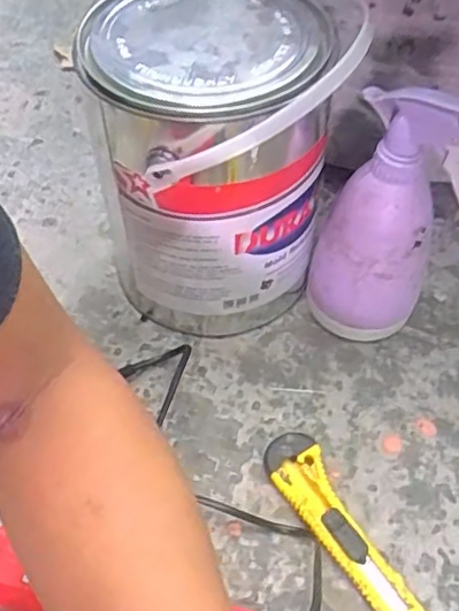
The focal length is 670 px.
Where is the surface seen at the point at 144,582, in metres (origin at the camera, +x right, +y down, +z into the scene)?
(-0.033, 0.106, 0.254)

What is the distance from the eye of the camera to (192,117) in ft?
1.25

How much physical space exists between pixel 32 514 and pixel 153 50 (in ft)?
0.91

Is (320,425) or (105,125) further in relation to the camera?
(320,425)

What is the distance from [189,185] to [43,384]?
0.18m

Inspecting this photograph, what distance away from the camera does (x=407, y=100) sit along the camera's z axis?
1.327 feet

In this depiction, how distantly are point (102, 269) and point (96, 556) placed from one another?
34.5cm

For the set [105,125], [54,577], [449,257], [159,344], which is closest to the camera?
[54,577]

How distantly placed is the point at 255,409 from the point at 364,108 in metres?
0.27

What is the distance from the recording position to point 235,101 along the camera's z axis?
382mm

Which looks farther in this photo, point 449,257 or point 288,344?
point 449,257

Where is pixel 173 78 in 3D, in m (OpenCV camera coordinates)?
(-0.032, -0.130, 0.383)

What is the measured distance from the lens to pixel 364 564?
420 mm

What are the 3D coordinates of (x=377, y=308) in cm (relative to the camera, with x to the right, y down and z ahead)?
(10.9, 0.3, 49.6)

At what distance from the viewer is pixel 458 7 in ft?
1.65

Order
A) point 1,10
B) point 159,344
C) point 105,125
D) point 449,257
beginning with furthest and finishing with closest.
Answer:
1. point 1,10
2. point 449,257
3. point 159,344
4. point 105,125

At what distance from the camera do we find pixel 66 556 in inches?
10.46

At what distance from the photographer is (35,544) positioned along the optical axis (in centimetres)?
27.6

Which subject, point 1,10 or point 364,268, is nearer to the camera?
point 364,268

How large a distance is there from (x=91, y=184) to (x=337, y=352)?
0.941 ft

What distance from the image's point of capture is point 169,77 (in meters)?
0.38

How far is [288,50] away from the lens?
1.354 feet

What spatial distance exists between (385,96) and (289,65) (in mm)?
65
